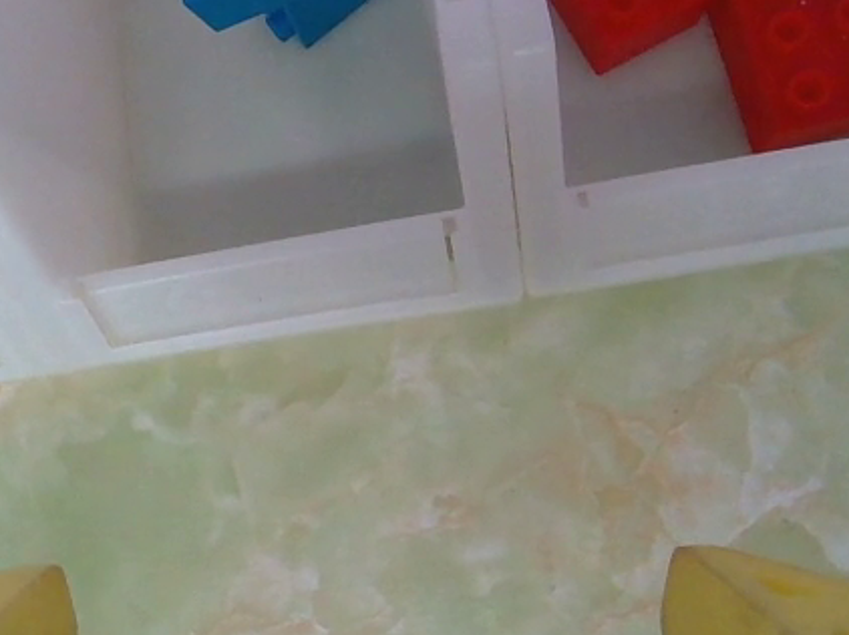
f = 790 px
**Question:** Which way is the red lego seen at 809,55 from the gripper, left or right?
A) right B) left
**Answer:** A

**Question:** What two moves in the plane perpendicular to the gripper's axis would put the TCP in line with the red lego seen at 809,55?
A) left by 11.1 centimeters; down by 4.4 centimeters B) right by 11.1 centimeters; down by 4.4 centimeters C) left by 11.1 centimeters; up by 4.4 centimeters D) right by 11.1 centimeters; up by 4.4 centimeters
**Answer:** D

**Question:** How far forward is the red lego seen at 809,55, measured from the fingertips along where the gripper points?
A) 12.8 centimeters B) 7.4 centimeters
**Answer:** A

